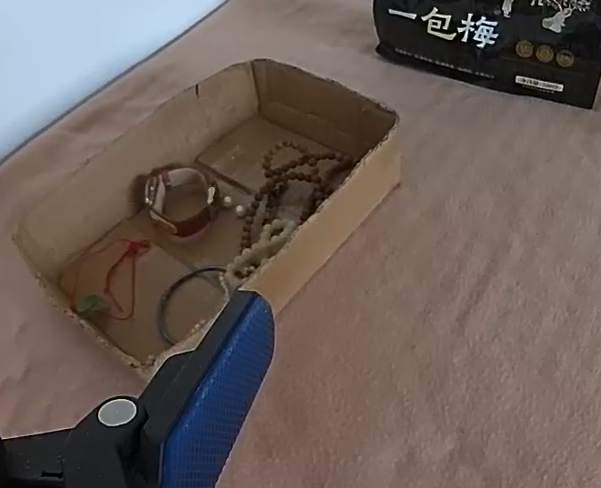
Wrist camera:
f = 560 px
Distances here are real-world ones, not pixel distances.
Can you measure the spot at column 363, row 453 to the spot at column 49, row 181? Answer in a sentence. The spot at column 363, row 453 and the spot at column 49, row 181 are 366 mm apart.
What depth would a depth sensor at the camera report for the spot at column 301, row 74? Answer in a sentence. The spot at column 301, row 74 has a depth from the camera of 443 mm.
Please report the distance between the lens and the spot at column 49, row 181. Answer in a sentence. The spot at column 49, row 181 lies at roughly 486 mm from the camera.
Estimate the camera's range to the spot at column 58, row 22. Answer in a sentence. The camera sees the spot at column 58, row 22 at a depth of 512 mm.
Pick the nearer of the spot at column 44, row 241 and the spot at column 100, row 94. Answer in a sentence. Of the spot at column 44, row 241 and the spot at column 100, row 94, the one in front from the camera's view is the spot at column 44, row 241.
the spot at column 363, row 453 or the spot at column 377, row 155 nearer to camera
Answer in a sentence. Of the spot at column 363, row 453 and the spot at column 377, row 155, nearest the camera position is the spot at column 363, row 453.
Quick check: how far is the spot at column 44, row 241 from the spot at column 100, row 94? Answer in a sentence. As the crow flies, the spot at column 44, row 241 to the spot at column 100, row 94 is 238 mm.
